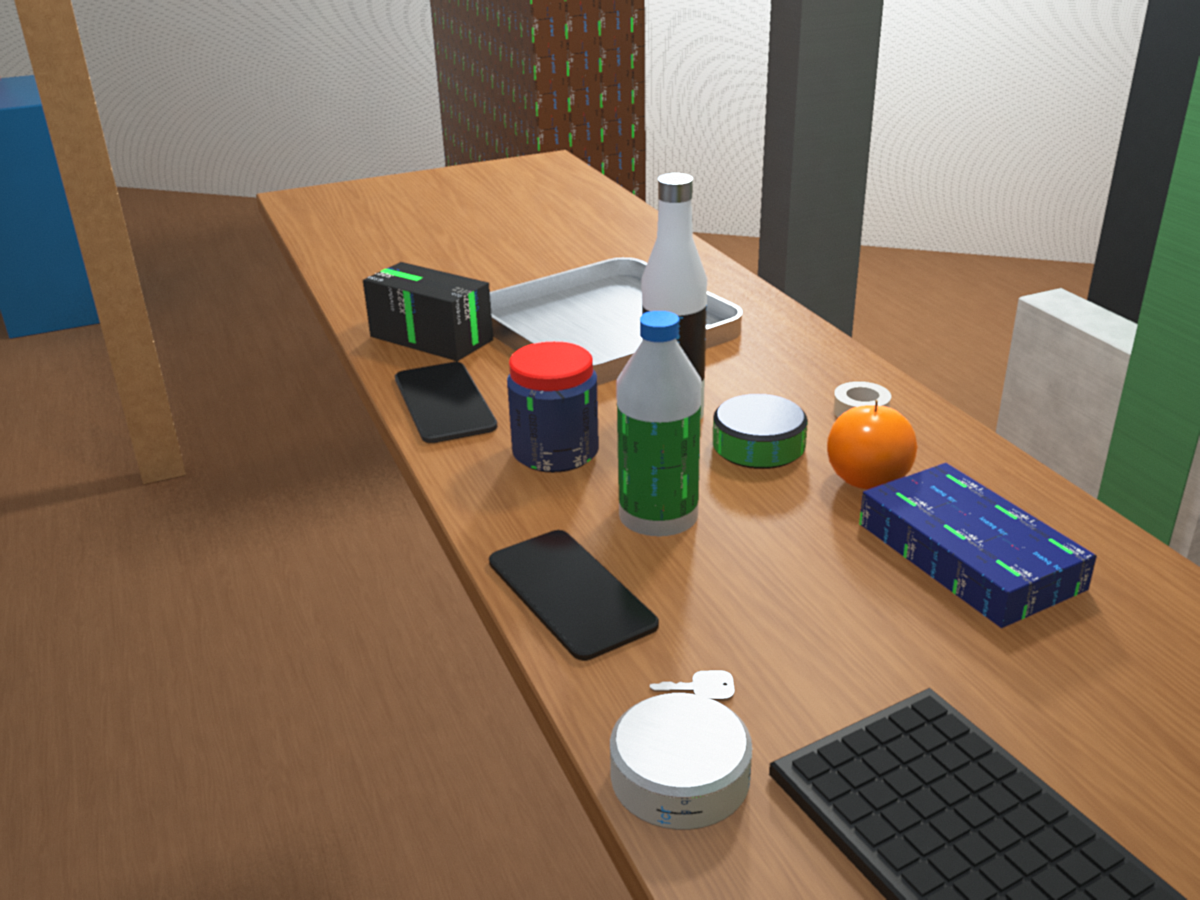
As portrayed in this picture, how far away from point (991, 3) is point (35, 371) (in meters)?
2.93

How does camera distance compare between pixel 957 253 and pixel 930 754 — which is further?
pixel 957 253

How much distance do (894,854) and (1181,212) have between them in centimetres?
171.1

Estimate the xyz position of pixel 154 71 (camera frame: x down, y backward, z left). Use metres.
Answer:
(-1.431, -4.304, 1.684)

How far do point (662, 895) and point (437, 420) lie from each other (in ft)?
1.87

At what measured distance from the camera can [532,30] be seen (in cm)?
235.4

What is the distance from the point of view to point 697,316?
40.63 inches

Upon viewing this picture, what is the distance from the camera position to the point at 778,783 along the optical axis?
68.9 centimetres

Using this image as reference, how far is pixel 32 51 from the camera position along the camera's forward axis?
2.12 metres

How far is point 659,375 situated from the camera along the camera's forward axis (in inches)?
33.96

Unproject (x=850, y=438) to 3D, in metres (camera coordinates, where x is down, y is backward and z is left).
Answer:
(-0.010, -0.945, -0.208)

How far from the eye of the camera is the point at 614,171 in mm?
2574

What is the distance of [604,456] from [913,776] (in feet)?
1.47

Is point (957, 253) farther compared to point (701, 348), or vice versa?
point (957, 253)

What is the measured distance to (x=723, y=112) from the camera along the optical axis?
12.291 feet

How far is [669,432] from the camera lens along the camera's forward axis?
87.7cm

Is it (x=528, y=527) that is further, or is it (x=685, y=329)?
(x=685, y=329)
